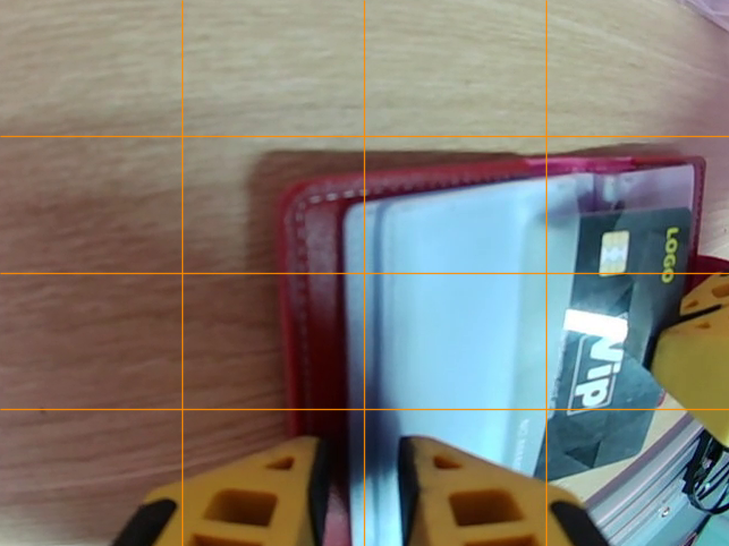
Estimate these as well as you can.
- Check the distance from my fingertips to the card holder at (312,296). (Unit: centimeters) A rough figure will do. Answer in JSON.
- {"estimate_cm": 4}
